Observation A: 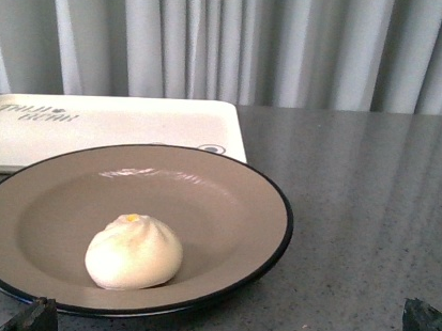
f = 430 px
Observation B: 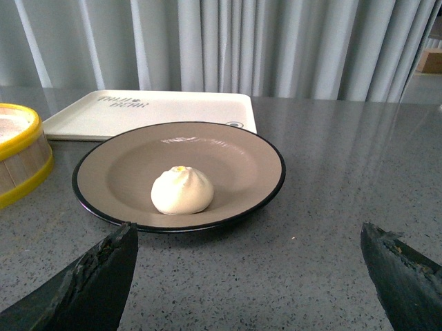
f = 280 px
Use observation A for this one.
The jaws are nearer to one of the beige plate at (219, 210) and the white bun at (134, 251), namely the white bun.
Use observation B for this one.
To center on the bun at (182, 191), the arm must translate left.
